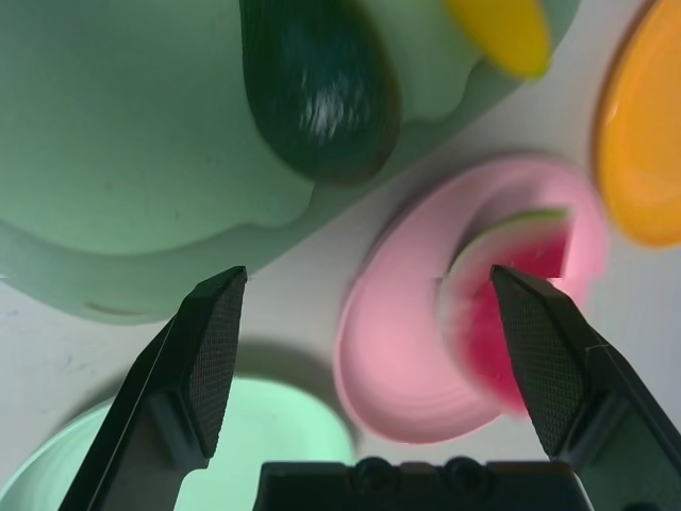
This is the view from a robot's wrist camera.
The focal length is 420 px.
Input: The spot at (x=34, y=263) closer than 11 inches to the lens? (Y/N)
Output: Y
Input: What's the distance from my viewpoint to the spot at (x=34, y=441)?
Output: around 7.8 inches
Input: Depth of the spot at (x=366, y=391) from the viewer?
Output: around 9.9 inches
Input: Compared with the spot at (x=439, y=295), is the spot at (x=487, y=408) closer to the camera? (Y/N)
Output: N
